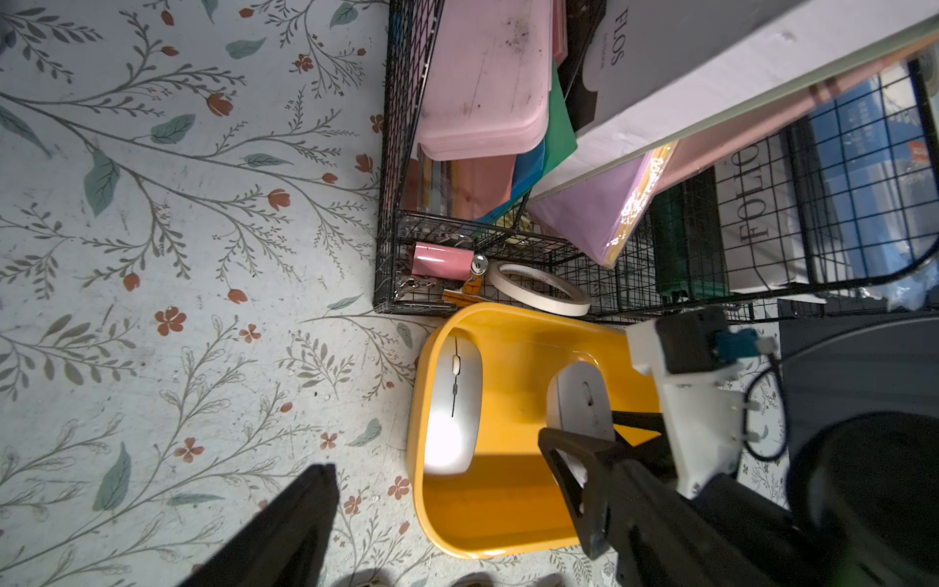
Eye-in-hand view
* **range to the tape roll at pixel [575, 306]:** 10.3 in
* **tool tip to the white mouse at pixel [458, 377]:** 6.9 in
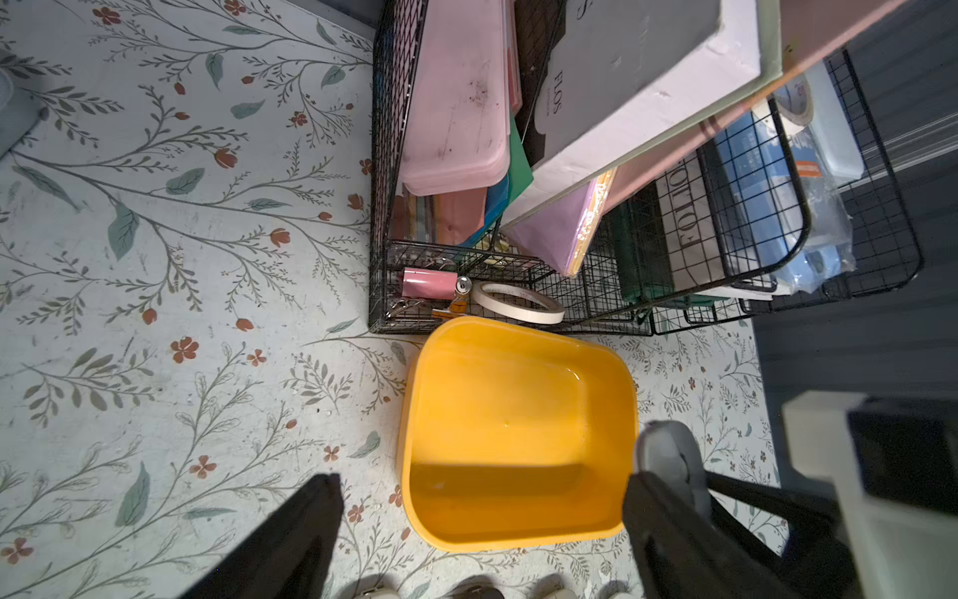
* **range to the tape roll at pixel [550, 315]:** 11.8 in
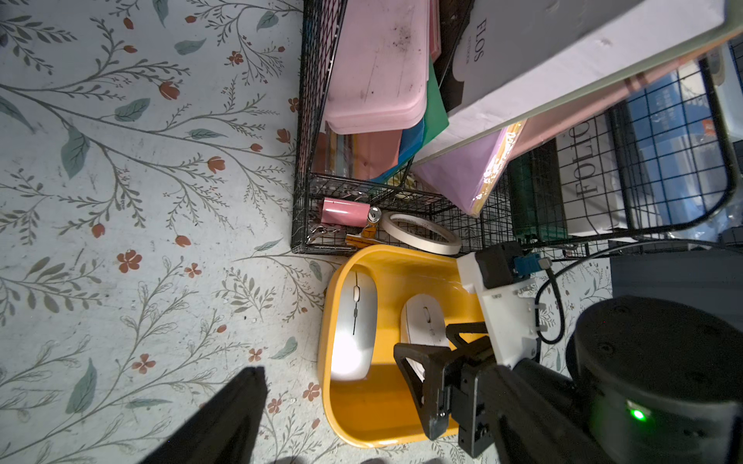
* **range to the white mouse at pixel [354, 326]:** 10.4 in
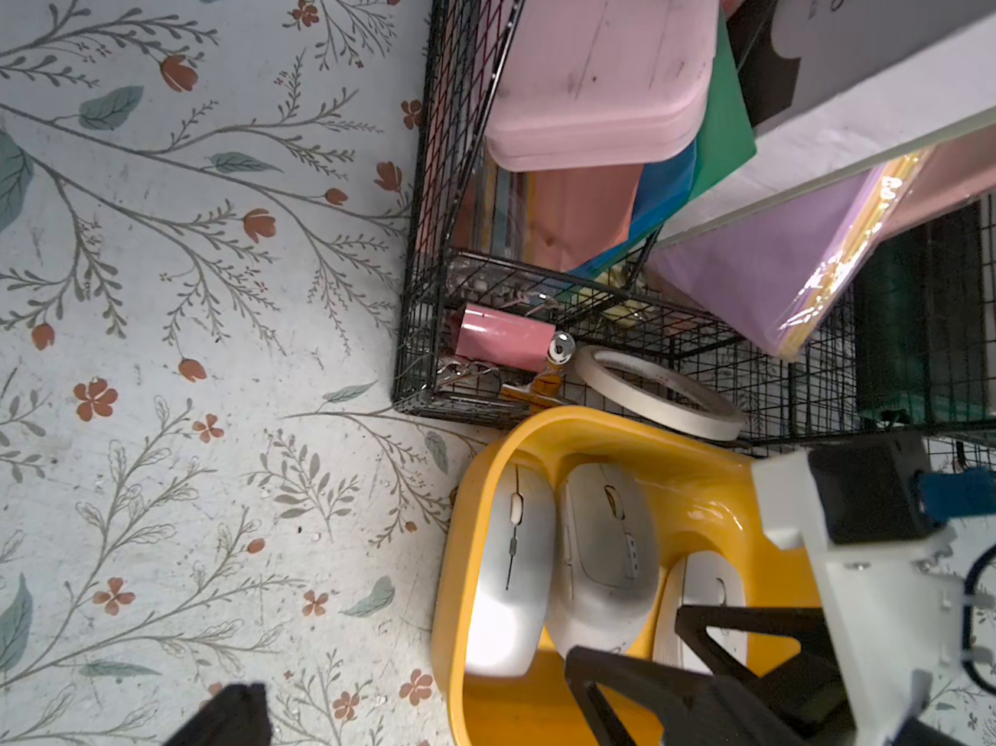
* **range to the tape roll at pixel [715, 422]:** 9.9 in
